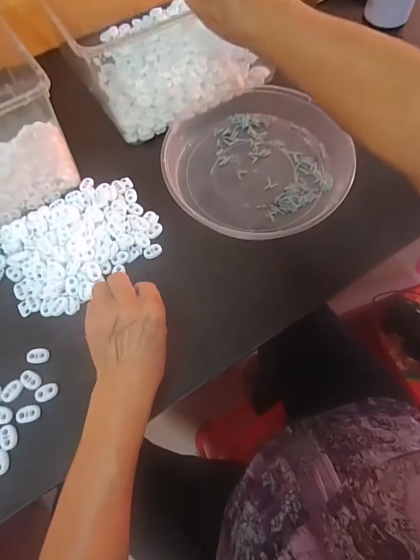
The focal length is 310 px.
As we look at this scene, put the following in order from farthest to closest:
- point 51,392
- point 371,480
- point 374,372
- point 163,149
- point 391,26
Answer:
1. point 374,372
2. point 391,26
3. point 163,149
4. point 51,392
5. point 371,480

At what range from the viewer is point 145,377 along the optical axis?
27.2 cm

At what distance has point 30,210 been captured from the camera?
1.316 ft

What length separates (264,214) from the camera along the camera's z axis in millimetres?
396

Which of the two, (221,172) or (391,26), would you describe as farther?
(391,26)

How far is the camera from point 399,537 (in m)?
0.194

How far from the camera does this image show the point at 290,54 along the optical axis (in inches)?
9.56

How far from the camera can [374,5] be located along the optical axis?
1.697 feet

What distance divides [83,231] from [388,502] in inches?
14.82

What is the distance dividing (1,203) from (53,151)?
0.085 m

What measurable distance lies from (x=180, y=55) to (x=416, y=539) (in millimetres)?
609

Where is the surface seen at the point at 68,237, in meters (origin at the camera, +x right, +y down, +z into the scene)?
(-0.165, -0.050, 0.372)

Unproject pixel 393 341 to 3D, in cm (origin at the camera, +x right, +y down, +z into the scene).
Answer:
(37.3, 12.4, 62.9)

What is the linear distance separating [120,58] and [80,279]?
38.8 cm

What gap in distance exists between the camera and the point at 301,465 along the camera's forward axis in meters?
0.339

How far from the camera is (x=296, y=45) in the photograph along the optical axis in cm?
23.8

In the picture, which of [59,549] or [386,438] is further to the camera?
[386,438]

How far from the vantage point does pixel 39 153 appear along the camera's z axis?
0.348 m

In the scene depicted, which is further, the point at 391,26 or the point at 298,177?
the point at 391,26

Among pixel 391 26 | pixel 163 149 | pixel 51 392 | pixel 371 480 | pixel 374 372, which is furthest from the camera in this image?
pixel 374 372

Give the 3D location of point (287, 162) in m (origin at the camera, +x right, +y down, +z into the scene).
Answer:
(0.105, -0.160, 0.426)

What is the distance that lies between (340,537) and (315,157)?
0.414 m

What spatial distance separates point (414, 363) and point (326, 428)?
13.85 inches
